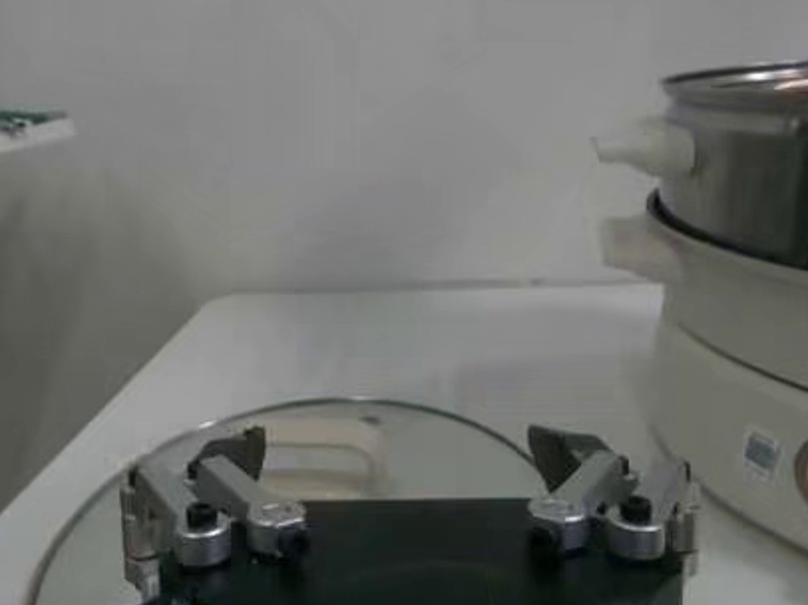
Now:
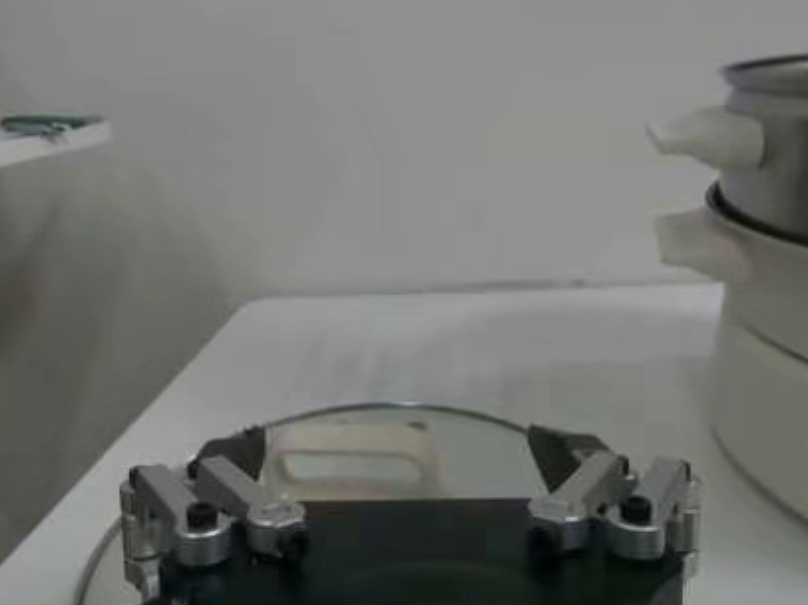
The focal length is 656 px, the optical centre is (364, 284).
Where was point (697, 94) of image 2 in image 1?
[650, 100]
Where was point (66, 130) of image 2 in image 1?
[27, 125]
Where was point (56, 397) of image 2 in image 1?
[20, 391]
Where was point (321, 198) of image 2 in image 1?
[286, 195]
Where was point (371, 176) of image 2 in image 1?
[335, 174]
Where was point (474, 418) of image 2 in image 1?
[429, 413]
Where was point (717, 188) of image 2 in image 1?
[657, 194]
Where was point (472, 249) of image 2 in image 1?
[434, 248]
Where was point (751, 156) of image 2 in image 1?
[683, 165]
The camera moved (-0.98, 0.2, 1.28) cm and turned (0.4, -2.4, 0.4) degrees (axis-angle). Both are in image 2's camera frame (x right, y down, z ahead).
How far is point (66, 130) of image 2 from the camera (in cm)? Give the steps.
Match in image 1: (27, 125)
Lens distortion: small
With the camera's turn undone = (27, 125) rotated by (-0.4, 2.4, -0.4) degrees = (60, 135)
Shift in x = 60 − 66 = -6 px, too small to triangulate
Depth ≈ 52.0 cm
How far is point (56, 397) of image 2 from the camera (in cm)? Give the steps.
Match in image 1: (20, 391)
Lens distortion: small
With the camera's turn undone = (20, 391) rotated by (-0.4, 2.4, -0.4) degrees = (55, 396)
Shift in x = 55 − 56 = -1 px, too small to triangulate
Depth ≈ 82.3 cm
